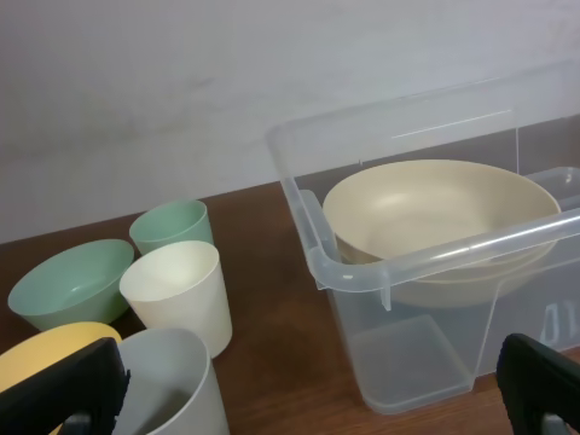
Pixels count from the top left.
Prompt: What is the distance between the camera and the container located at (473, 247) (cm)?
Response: Approx. 17.4cm.

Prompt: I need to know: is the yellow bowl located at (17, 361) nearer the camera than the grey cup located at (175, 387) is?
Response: No.

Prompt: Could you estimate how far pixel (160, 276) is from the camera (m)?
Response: Approx. 0.343m.

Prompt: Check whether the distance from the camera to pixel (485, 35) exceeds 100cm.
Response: No.

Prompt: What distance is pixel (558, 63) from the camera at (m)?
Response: Approx. 0.416m.

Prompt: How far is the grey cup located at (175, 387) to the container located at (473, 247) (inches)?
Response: Approx. 8.1in.

